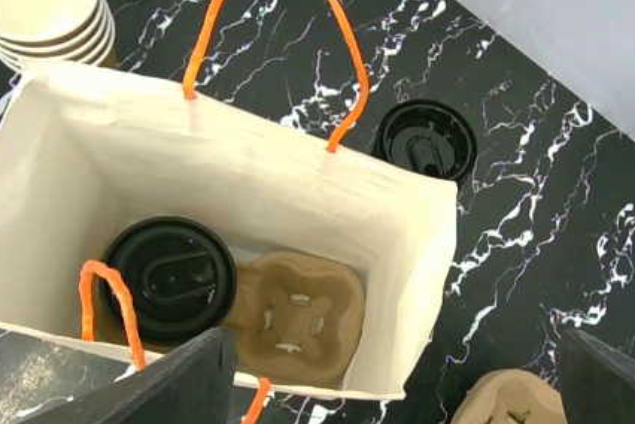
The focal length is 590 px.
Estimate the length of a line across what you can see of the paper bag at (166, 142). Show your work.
Actual size: about 21.4 cm
Edges: (12, 100), (454, 221)
Apparent size = sqrt((454 - 12)^2 + (221 - 100)^2) = 458 px
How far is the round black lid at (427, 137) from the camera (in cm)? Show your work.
Actual size: about 8.8 cm
Edges: (382, 122), (476, 154)
Apparent size = sqrt((476 - 382)^2 + (154 - 122)^2) = 99 px
Distance = focal length * actual size / apparent size = 590 * 8.8 / 99 = 52.4 cm
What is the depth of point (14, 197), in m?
0.276
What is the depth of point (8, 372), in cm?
46.4
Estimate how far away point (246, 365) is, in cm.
48.7
